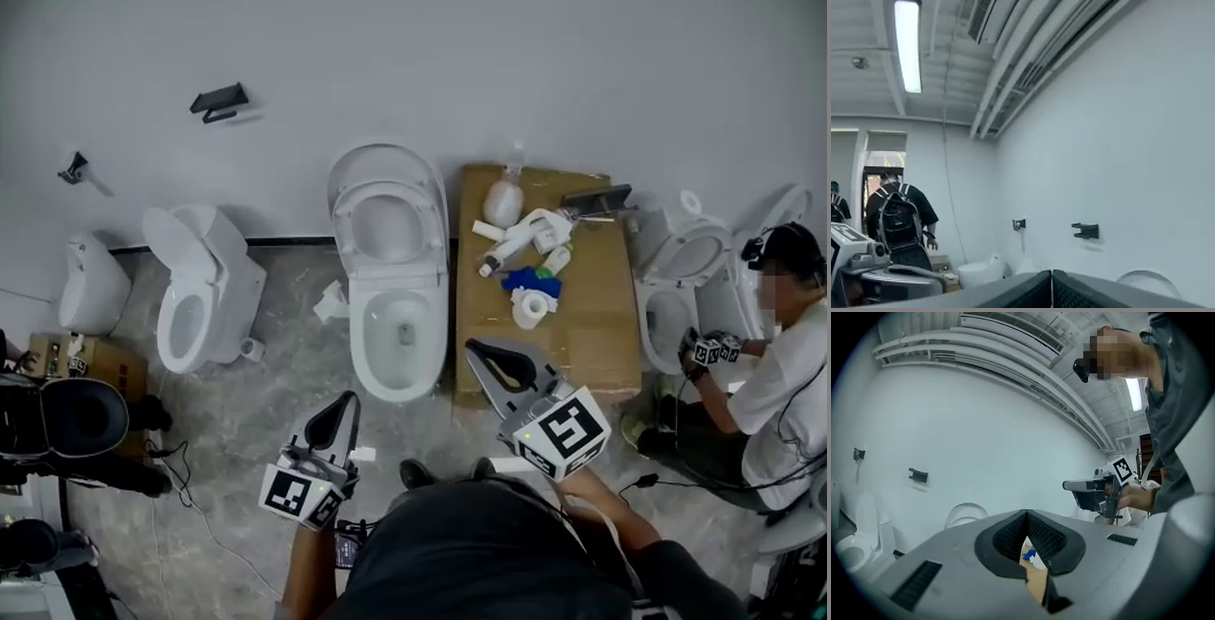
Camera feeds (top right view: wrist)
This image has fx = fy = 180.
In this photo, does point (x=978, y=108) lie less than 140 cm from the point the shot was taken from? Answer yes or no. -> no
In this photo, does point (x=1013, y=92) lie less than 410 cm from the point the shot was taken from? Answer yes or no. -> yes
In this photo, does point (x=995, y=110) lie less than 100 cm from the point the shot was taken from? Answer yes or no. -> no
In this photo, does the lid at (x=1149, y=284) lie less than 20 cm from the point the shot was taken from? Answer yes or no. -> no
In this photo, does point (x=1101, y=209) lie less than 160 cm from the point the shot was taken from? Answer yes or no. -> yes
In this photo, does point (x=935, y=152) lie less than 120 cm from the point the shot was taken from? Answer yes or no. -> no
